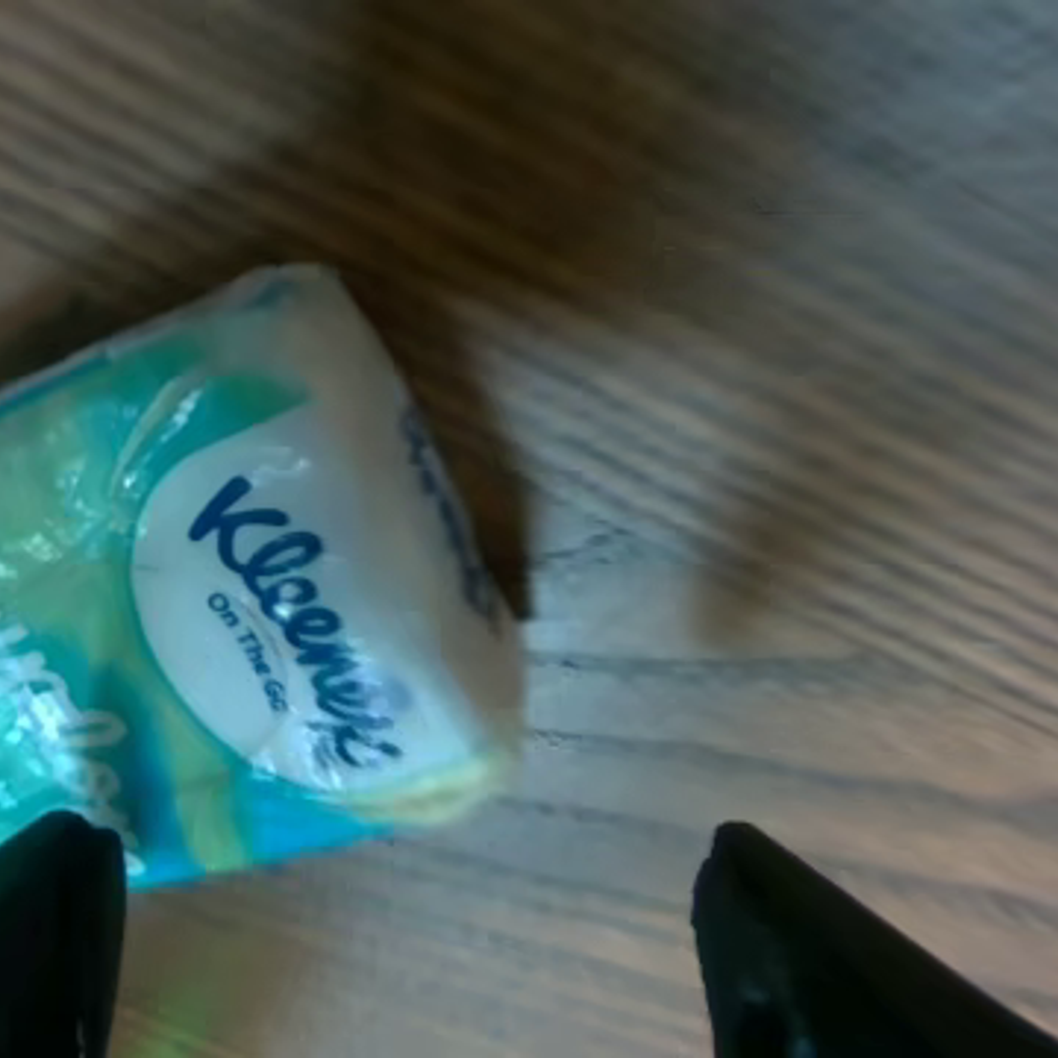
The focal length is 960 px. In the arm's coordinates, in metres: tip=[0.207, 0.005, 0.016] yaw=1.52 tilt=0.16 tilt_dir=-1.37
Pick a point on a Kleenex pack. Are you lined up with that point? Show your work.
Kleenex pack: pixel (130, 606)
Spot straight below the gripper: (389, 858)
Error right in the picture ~ -0.023 m
Error up in the picture ~ 0.028 m
Picture right, in the arm's axes = (cos(yaw), sin(yaw)) = (cos(1.52), sin(1.52)) = (0.051, 0.999)
Picture up, in the arm's axes = (-sin(yaw), cos(yaw)) = (-0.999, 0.051)
Move = error right * picture right + error up * picture up = -0.023 * (0.051, 0.999) + 0.028 * (-0.999, 0.051) = (-0.029, -0.022) m
Target = tip + move = (0.207, 0.005) + (-0.029, -0.022) = (0.178, -0.017) m
Length of the move = sqrt((-0.029)**2 + (-0.022)**2) = 0.036 m
Lined up (within 0.02 m)? 0.036 >= 0.02, so no
